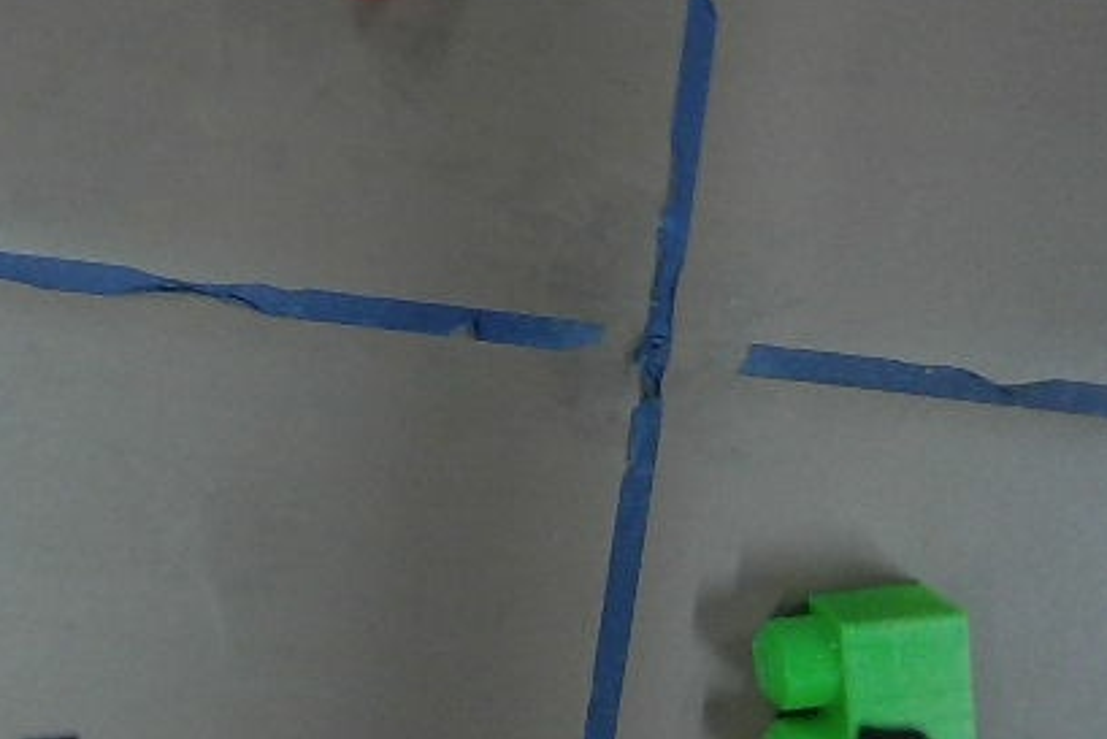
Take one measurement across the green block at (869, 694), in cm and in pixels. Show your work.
Physical span ≈ 5.6 cm
Opposite edges: (774, 704), (971, 685)
Span in pixels = √((971 − 774)² + (704 − 685)²) = 198 px
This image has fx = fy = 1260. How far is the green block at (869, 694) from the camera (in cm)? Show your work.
Distance from the camera = focal length × physical span ÷ span in pixels = 1260 × 5.6 ÷ 198 = 35.6 cm
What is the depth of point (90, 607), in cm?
40.1
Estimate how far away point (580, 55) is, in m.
0.388
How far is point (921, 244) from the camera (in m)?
0.393
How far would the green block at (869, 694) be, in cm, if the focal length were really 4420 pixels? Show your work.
Distance from the camera = focal length × physical span ÷ span in pixels = 4420 × 5.6 ÷ 198 = 125.0 cm
